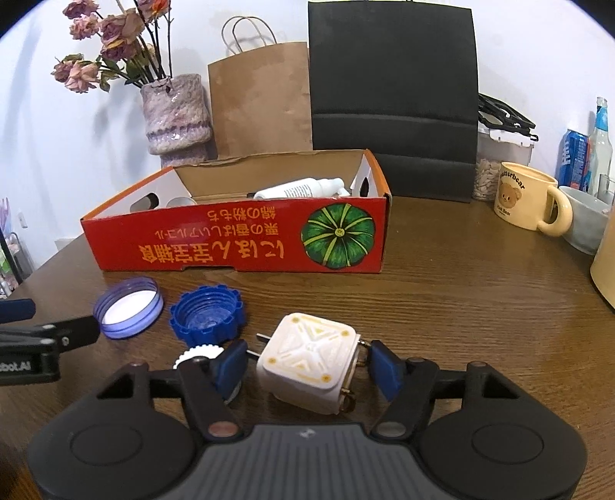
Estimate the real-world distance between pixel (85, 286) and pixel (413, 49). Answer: That's roughly 53.3 cm.
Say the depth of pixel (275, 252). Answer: Roughly 24.1 cm.
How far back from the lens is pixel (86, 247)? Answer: Depth: 35.7 cm.
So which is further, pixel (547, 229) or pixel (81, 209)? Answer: Pixel (81, 209) is the more distant one.
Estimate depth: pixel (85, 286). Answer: I'd estimate 26.3 cm.
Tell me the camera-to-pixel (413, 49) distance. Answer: Somewhere near 28.9 cm.
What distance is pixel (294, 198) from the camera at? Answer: Approximately 21.0 cm.
